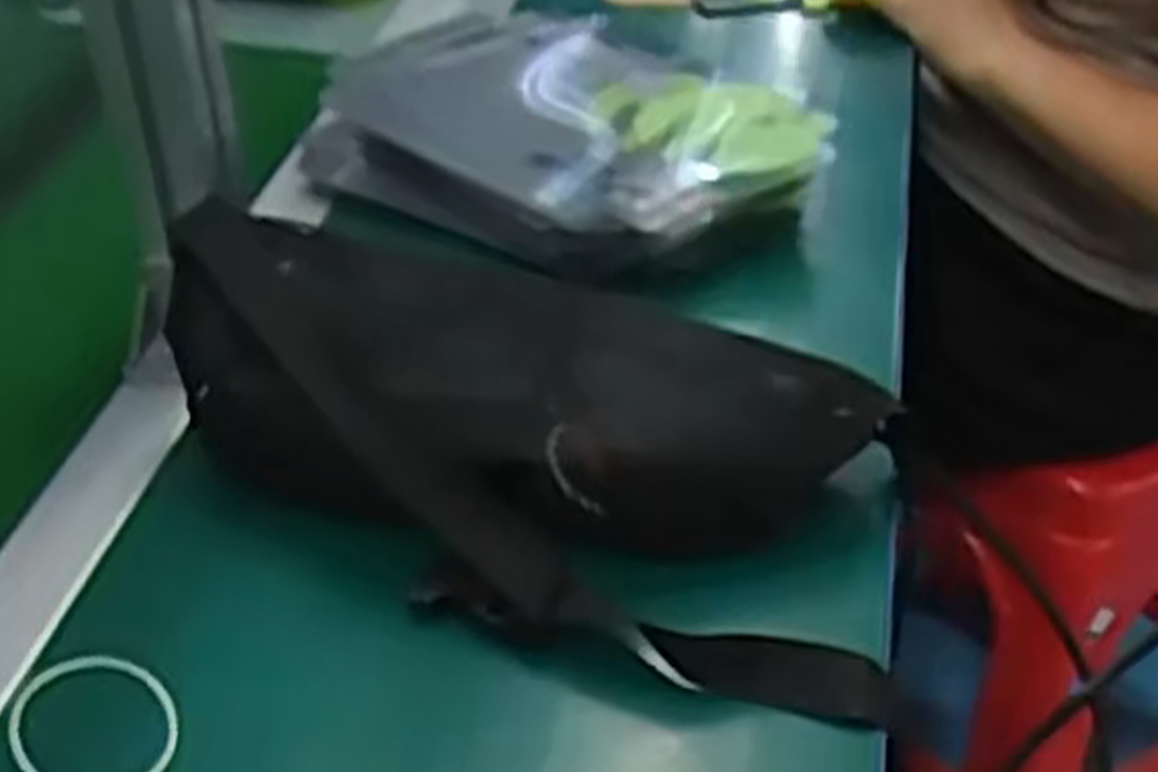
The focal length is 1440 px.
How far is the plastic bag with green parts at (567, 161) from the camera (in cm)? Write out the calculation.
Edge pixels: (347, 61), (781, 213)
Physical size ≈ 24.2 cm
Size in the image = √((781 − 347)² + (213 − 61)²) = 460 px
Distance = focal length × physical size / size in the image = 1440 × 24.2 / 460 = 75.8 cm
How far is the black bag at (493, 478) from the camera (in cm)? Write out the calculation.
Edge pixels: (174, 225), (858, 456)
Physical size ≈ 27.7 cm
Size in the image = √((858 − 174)² + (456 − 225)²) = 722 px
Distance = focal length × physical size / size in the image = 1440 × 27.7 / 722 = 55.2 cm
